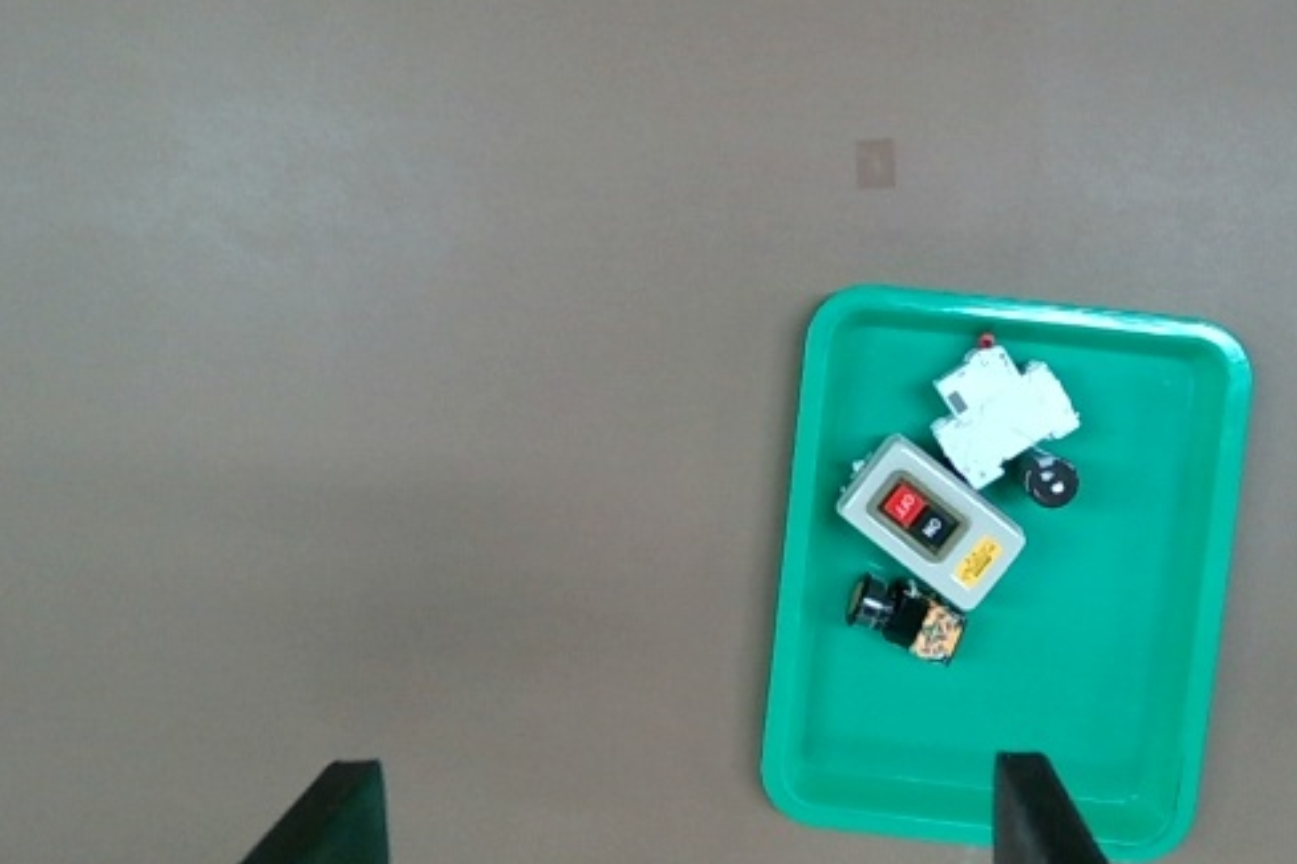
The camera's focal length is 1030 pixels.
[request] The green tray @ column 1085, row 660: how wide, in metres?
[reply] 0.26 m
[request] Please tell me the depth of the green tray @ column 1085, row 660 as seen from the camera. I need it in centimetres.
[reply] 64 cm
